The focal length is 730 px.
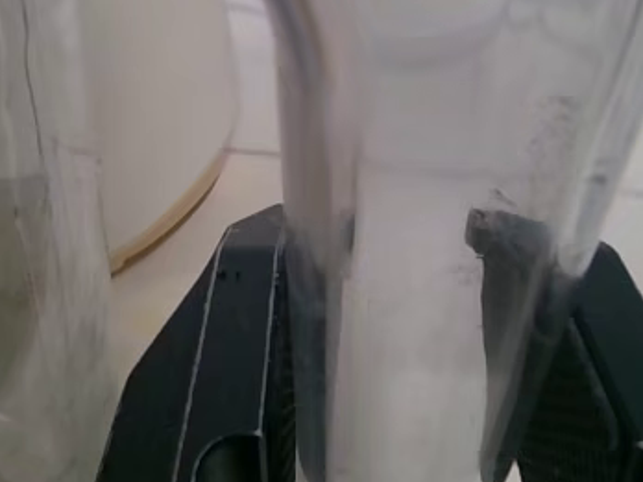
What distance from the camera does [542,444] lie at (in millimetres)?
76

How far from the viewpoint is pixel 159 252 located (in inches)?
7.49

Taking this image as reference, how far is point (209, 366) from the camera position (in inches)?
2.58

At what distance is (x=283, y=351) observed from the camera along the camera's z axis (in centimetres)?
6.9
